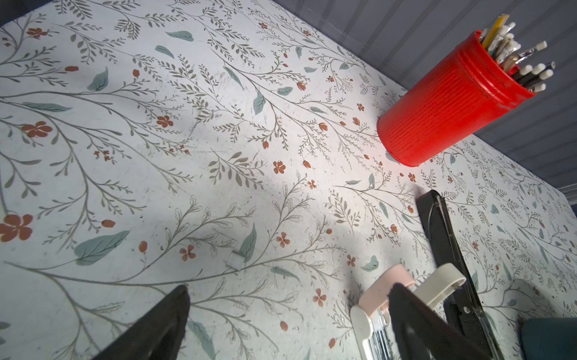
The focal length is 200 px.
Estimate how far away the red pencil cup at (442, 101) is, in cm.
25.9
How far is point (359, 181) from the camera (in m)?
0.285
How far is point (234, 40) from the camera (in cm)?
30.4
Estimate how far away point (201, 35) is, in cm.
28.0
